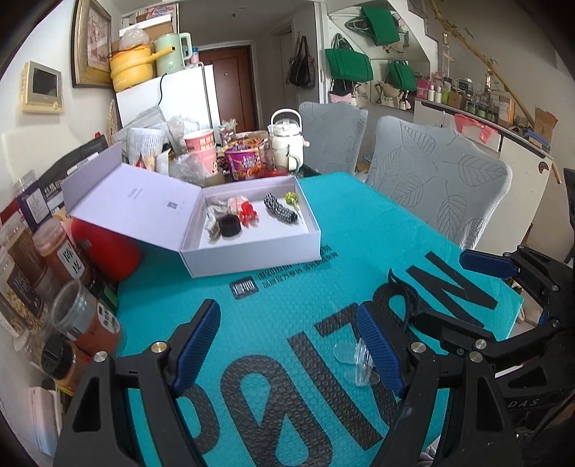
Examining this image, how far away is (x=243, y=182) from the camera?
1.602 feet

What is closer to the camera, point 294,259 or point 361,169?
point 294,259

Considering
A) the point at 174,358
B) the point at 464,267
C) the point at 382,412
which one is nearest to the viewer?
the point at 174,358

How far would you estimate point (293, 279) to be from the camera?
0.34 metres

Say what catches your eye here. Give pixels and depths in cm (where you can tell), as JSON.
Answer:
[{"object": "clear plastic clip", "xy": [353, 363]}, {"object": "black hair clip", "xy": [405, 292], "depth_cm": 28.4}]

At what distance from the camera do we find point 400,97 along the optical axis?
185.4 centimetres

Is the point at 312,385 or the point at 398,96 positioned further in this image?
the point at 398,96

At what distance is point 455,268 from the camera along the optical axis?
312 millimetres

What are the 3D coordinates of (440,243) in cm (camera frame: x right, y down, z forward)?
(30.8, 0.0, 36.2)

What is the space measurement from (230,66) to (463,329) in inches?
168.74

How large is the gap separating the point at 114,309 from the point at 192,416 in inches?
9.29

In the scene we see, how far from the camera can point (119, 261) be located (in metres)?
0.33

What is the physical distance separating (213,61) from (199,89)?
10.108 feet

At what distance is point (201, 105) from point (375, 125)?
1.88 m

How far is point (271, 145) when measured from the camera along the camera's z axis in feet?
1.96

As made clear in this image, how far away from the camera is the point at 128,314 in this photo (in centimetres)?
28.6

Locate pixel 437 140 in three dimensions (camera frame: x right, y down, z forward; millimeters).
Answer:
(437, -297, 477)

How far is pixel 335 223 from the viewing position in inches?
17.33
